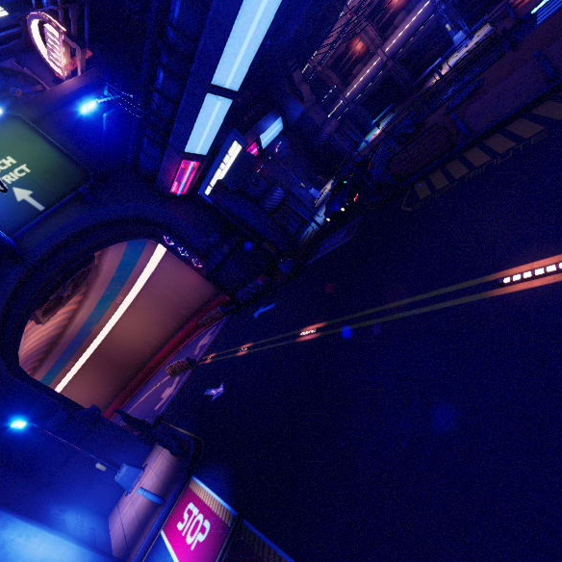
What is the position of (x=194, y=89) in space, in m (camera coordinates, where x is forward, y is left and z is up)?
(14.76, 4.05, 9.03)

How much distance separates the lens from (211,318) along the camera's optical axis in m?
30.9

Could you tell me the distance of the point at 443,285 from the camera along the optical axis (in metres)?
7.55

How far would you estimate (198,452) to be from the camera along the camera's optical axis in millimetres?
12580

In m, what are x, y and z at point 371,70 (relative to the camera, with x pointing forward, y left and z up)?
(27.83, -8.30, 19.09)

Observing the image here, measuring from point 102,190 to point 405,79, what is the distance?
27.2 meters

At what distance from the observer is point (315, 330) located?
11.4 metres

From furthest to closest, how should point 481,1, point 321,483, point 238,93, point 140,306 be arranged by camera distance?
point 140,306 → point 481,1 → point 238,93 → point 321,483

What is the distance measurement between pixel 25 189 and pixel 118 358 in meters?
29.9

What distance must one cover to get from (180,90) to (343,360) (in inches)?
603

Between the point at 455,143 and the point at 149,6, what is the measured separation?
13481 mm

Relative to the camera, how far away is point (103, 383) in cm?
4384

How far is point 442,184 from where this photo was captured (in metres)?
11.3

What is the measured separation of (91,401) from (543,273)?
5316 centimetres

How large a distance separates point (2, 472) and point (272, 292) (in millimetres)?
15421

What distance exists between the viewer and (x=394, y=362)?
23.4 feet

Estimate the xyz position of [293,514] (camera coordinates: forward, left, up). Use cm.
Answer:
(650, -29, -495)

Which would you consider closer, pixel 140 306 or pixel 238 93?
pixel 238 93

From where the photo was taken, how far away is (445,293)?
23.9 feet

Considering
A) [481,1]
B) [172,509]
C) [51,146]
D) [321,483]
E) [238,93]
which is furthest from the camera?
[481,1]

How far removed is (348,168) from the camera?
62.4 feet

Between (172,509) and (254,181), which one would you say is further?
(254,181)

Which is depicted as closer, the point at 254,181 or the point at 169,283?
the point at 254,181
